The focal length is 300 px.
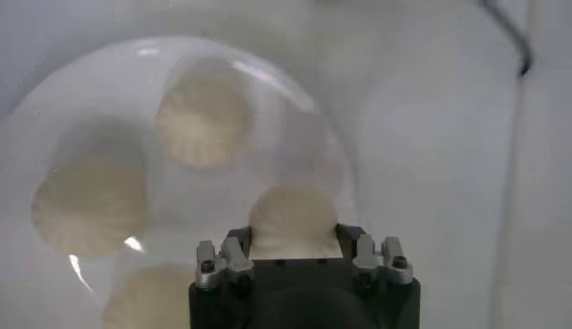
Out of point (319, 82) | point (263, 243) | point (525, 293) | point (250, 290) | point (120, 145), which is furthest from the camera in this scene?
point (525, 293)

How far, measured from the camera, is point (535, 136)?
370mm

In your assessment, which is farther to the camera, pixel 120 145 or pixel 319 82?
pixel 319 82

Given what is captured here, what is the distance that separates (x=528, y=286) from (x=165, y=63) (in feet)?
1.538

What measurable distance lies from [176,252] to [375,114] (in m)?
0.253

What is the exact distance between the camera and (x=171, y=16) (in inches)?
11.13

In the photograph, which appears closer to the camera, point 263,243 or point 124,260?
point 263,243

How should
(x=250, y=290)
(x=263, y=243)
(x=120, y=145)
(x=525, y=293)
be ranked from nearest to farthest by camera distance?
1. (x=250, y=290)
2. (x=263, y=243)
3. (x=120, y=145)
4. (x=525, y=293)

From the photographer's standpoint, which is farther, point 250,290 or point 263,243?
point 263,243

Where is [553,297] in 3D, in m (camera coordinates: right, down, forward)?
(0.319, 0.153, 0.351)

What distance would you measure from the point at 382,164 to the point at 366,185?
31 millimetres

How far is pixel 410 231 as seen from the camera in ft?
1.107

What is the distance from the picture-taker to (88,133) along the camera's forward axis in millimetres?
253

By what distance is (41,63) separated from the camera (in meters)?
0.257

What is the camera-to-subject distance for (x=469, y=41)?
1.191 ft

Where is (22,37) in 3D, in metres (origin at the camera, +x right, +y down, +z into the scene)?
(-0.231, -0.115, 0.254)

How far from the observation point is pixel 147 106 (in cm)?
26.6

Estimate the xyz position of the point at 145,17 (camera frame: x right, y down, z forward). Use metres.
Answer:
(-0.136, -0.145, 0.277)

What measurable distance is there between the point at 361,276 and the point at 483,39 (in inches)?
14.68

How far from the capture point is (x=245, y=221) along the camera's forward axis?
0.291 meters

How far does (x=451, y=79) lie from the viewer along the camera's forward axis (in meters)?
0.356

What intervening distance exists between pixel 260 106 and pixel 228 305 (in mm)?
195

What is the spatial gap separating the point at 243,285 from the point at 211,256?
2.8cm
